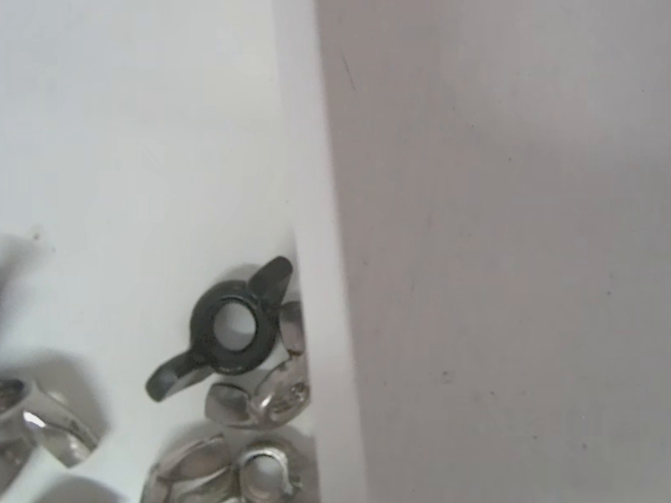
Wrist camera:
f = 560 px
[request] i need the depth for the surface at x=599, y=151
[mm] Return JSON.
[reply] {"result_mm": 134}
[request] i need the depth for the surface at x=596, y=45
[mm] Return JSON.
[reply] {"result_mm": 135}
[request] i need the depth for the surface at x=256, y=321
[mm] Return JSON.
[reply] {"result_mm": 124}
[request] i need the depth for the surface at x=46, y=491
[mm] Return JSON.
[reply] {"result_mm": 126}
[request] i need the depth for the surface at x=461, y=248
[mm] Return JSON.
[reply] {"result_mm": 134}
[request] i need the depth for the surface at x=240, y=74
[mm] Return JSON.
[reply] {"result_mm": 130}
